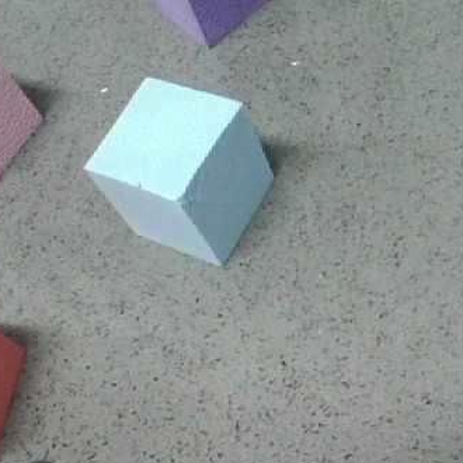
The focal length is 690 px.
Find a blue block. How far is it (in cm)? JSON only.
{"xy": [181, 167], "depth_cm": 31.6}
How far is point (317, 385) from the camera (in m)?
0.322
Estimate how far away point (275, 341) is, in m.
0.337
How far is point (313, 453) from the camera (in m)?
0.309
